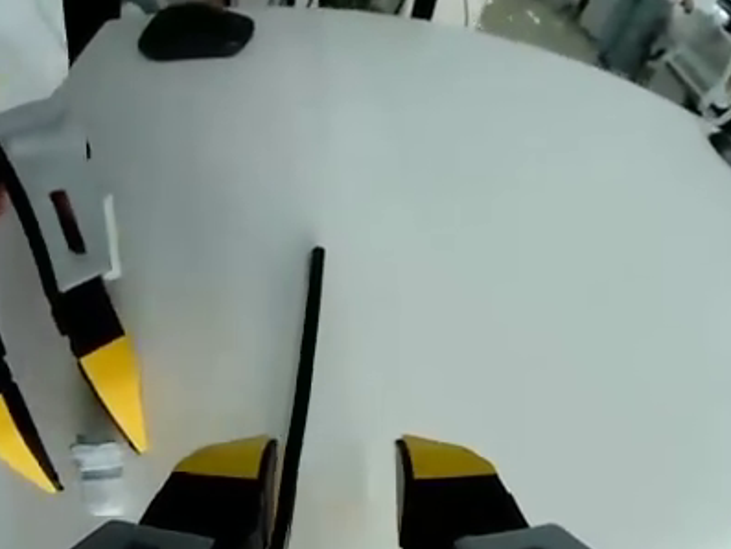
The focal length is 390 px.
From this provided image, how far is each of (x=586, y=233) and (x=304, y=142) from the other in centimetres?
20.3

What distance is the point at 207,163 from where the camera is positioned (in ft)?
0.679

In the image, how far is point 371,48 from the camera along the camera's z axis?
1.009 feet

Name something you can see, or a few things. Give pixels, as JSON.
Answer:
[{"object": "cable", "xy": [308, 328]}]

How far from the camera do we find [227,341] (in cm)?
16.1

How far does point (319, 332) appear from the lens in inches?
6.78

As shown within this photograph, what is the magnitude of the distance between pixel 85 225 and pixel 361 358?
0.125 meters

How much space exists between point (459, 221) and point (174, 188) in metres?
0.164

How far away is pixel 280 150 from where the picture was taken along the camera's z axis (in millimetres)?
222

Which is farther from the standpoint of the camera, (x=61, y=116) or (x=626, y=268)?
(x=626, y=268)

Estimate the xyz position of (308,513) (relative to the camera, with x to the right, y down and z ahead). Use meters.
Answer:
(-0.020, 0.095, 0.133)

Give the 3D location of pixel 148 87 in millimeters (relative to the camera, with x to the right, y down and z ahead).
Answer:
(-159, -139, 233)

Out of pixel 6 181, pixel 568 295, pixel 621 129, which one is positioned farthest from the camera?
pixel 621 129

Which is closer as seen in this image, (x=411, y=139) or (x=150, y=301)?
(x=150, y=301)

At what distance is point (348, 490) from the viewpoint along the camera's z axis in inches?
5.56

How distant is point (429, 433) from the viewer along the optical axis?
6.28 inches

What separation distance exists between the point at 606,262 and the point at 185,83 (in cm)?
32.9

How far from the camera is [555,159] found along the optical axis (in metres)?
0.279
